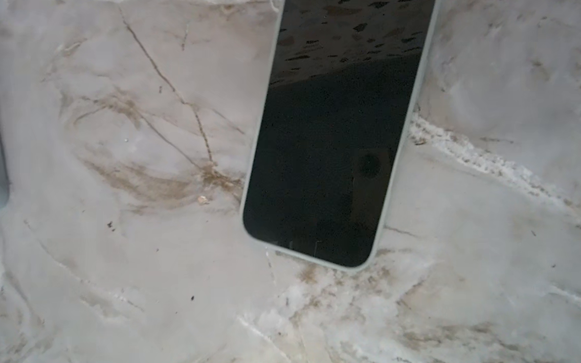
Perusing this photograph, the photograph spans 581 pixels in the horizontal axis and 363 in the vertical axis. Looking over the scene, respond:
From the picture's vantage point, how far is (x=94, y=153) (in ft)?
0.696

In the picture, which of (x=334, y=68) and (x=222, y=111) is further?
(x=222, y=111)

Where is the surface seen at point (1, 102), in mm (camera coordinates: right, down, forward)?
(-190, -48, 226)

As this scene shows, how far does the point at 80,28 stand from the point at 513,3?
236 millimetres

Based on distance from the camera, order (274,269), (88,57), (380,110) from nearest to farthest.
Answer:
(380,110)
(274,269)
(88,57)

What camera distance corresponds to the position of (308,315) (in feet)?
0.614

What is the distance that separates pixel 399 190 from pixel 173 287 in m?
0.140

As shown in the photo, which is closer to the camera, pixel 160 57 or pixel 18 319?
pixel 160 57

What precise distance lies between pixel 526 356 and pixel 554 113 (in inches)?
4.28

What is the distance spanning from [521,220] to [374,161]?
0.244ft

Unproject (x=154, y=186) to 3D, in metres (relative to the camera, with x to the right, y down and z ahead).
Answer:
(-0.081, 0.003, 0.204)

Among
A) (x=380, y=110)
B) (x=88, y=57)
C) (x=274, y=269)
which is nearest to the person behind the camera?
(x=380, y=110)

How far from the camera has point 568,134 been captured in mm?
160

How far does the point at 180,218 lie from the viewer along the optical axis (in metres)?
0.202

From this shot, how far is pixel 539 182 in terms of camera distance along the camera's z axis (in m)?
0.163

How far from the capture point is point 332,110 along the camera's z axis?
173mm

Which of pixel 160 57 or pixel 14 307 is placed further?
pixel 14 307

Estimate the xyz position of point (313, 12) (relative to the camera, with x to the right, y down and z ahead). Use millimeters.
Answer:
(11, -78, 174)

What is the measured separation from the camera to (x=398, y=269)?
177mm

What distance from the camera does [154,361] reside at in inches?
8.18

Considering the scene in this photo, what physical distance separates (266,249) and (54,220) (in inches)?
5.62

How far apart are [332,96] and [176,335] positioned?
0.158 meters

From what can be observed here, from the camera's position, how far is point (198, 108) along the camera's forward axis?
0.198 m
